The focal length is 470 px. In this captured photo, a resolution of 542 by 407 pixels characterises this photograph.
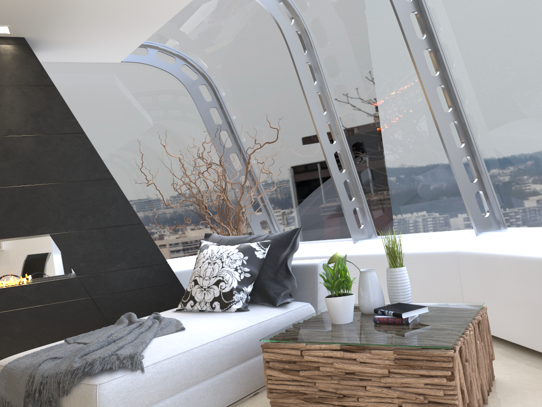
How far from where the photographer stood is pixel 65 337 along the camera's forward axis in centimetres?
404

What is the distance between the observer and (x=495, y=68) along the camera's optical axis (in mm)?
3183

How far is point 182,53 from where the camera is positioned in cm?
550

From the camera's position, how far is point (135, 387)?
2.17m

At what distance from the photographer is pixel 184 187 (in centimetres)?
548

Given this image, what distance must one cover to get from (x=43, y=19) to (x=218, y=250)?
2406 mm

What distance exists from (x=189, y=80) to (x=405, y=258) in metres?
3.28

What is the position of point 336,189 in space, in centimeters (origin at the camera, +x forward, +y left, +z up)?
(454, -63, 14)

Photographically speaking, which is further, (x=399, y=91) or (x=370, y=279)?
(x=399, y=91)

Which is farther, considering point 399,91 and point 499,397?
point 399,91

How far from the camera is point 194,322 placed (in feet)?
9.66

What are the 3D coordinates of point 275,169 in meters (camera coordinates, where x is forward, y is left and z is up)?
(5.45, -0.05, 0.39)

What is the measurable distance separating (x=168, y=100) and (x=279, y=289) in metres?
3.13

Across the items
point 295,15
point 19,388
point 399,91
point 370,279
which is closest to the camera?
point 19,388

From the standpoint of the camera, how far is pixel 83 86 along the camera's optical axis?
5154mm

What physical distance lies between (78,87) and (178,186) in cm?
152

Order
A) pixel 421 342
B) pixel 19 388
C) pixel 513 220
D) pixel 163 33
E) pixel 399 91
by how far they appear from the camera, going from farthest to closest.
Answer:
pixel 163 33
pixel 399 91
pixel 513 220
pixel 19 388
pixel 421 342

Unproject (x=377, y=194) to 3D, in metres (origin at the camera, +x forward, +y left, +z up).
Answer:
(4.58, -1.04, 0.09)

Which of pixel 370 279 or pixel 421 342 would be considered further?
pixel 370 279

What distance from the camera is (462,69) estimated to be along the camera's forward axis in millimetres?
3503

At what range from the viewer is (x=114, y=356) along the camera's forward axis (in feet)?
7.37

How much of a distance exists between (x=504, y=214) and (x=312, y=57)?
7.30ft

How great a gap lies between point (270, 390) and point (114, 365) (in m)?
0.79
